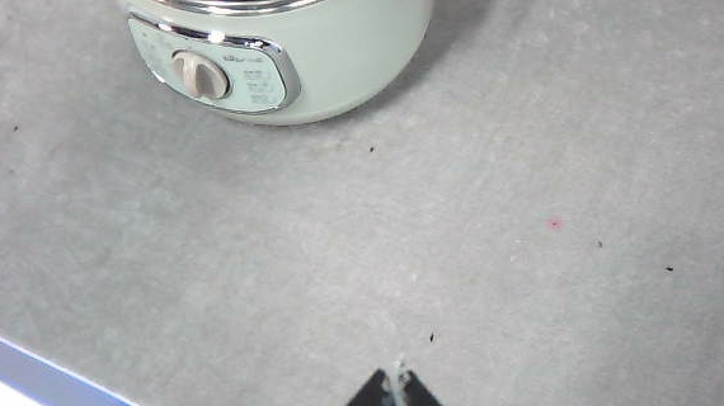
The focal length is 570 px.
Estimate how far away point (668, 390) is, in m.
0.400
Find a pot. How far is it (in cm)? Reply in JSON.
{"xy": [281, 51], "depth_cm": 37.7}
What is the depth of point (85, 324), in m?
0.426
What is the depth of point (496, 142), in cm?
46.9
